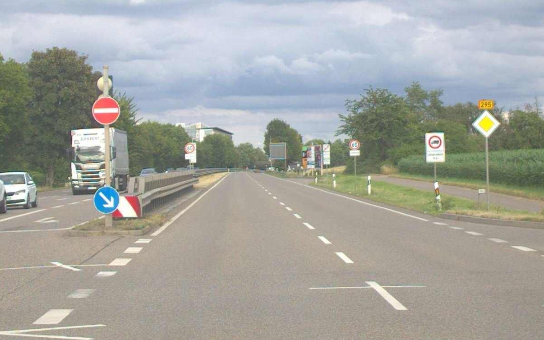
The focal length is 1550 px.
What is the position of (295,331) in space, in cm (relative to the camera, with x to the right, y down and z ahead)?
(21, 148, 1426)

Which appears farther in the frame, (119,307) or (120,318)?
(119,307)

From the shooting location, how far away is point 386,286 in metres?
19.5

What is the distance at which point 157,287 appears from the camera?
63.2 feet

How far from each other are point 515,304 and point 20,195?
43.9 m

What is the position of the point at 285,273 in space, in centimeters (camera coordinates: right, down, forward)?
(19, 145, 2188)

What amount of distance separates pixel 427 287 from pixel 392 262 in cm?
470

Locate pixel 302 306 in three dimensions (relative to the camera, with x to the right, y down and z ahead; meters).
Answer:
(0.33, 1.47, 16.74)

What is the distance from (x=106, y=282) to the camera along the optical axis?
65.4 ft

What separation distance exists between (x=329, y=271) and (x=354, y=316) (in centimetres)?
657

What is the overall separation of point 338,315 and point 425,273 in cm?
637

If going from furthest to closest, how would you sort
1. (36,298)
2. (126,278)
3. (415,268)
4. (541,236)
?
(541,236)
(415,268)
(126,278)
(36,298)

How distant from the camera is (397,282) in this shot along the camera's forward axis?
799 inches

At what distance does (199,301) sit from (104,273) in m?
4.65

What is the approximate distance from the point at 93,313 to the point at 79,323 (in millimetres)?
996

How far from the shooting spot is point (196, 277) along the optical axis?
68.8 feet

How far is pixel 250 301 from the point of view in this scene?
17.3 metres

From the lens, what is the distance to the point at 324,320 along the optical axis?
15.2m

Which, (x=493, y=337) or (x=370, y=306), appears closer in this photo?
(x=493, y=337)

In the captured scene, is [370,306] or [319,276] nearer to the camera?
[370,306]

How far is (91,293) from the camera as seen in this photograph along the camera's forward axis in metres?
18.4

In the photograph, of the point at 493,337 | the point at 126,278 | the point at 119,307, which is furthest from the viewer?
the point at 126,278

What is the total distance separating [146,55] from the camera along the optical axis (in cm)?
3352
